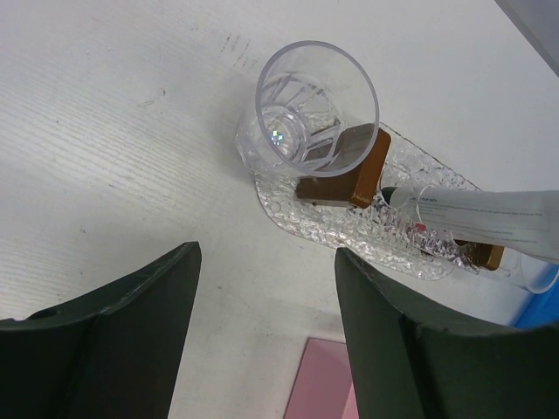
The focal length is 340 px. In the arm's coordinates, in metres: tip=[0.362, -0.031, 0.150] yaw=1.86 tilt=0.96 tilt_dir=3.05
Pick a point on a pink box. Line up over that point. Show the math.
Pink box: pixel (323, 394)
Spot straight below the gripper: (191, 231)
Error right in the picture ≈ 0.098 m
Error up in the picture ≈ -0.136 m
Picture right, in the arm's axes = (cos(yaw), sin(yaw)) = (cos(1.86), sin(1.86)) = (-0.285, 0.958)
Picture up, in the arm's axes = (-sin(yaw), cos(yaw)) = (-0.958, -0.285)
Move = error right * picture right + error up * picture up = 0.098 * (-0.285, 0.958) + (-0.136) * (-0.958, -0.285) = (0.102, 0.133) m
Goal = tip + move = (0.362, -0.031) + (0.102, 0.133) = (0.464, 0.102) m
Length of the move = sqrt(0.102^2 + 0.133^2) = 0.168 m
Lined up already (within 0.02 m)? 0.168 >= 0.02, so no
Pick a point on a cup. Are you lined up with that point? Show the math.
Cup: pixel (309, 122)
Spot straight below the gripper: (191, 231)
Error right in the picture ≈ 0.099 m
Error up in the picture ≈ 0.093 m
Picture right, in the arm's axes = (cos(yaw), sin(yaw)) = (cos(1.86), sin(1.86)) = (-0.285, 0.958)
Picture up, in the arm's axes = (-sin(yaw), cos(yaw)) = (-0.958, -0.285)
Move = error right * picture right + error up * picture up = 0.099 * (-0.285, 0.958) + 0.093 * (-0.958, -0.285) = (-0.117, 0.068) m
Goal = tip + move = (0.362, -0.031) + (-0.117, 0.068) = (0.245, 0.037) m
Length of the move = sqrt((-0.117)^2 + 0.068^2) = 0.135 m
Lined up (within 0.02 m)? 0.135 >= 0.02, so no
